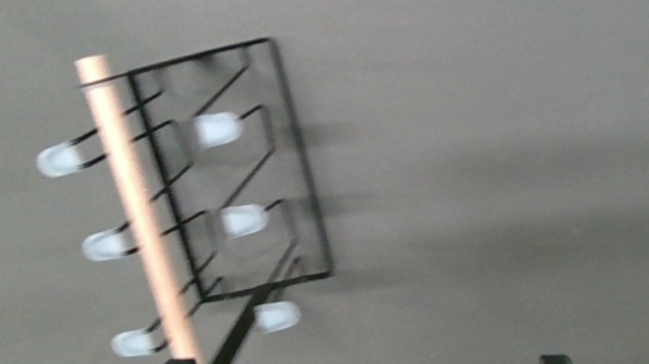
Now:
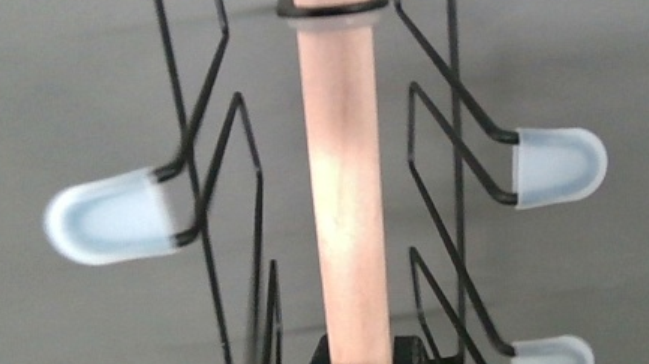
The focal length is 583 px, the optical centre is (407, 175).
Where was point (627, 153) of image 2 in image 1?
[576, 118]
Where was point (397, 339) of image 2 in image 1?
on the gripper
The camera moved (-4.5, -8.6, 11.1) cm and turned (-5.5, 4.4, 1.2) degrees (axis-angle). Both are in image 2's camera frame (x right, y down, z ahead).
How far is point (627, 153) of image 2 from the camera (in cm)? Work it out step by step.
Same point in image 1: (576, 118)
Lens distortion: small
Corrected for the turn = (576, 118) rotated by (5.5, -4.4, -1.2) degrees = (529, 59)
Parallax in x = 529 - 627 = -98 px
Pixels from centre = 529 - 407 = 122 px
Depth = (focal length * move right - pixels from centre * move ahead) / parallax = (583 * (-4.5) - 122 * 11.1) / (-98) = (-2623.5 - 1354.2) / (-98) = -3977.7 / (-98) = 40.6 cm
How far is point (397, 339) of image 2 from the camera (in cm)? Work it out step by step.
Same point in image 1: it moves with the camera, so can't triangulate
Depth by eye: about 16.1 cm
